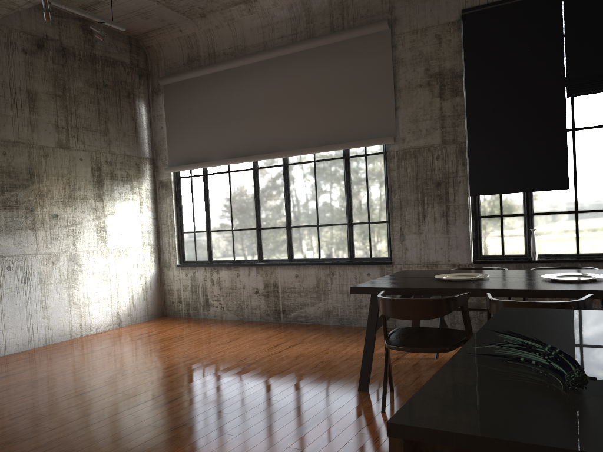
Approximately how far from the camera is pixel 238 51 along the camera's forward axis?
891 centimetres

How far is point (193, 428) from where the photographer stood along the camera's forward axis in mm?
4285

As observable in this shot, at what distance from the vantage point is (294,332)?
7.88m

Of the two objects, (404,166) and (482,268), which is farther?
(404,166)

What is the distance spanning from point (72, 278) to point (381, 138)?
209 inches

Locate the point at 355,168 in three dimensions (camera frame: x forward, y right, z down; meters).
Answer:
(8.07, 0.84, -1.16)

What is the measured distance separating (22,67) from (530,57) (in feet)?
23.5

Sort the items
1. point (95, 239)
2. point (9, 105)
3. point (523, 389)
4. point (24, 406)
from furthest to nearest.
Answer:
point (95, 239) → point (9, 105) → point (24, 406) → point (523, 389)

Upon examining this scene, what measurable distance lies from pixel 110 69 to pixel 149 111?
105 cm

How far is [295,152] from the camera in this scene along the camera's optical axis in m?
8.29

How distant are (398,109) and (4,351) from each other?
21.7 ft

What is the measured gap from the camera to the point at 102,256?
8890 millimetres

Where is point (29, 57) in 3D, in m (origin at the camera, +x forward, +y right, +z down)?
(7.84, -4.09, -2.78)

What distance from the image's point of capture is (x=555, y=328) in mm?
1587

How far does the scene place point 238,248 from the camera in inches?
365

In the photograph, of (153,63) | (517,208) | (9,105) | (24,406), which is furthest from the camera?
(153,63)

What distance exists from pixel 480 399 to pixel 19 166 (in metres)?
8.15

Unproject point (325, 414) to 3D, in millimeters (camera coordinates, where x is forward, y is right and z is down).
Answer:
(4442, 208, 1458)

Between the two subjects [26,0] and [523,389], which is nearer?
[523,389]

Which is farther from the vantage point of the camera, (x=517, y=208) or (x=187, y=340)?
(x=187, y=340)

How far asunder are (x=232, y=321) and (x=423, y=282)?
486 centimetres

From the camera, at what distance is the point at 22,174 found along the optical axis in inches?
303

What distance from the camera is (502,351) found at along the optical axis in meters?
1.27
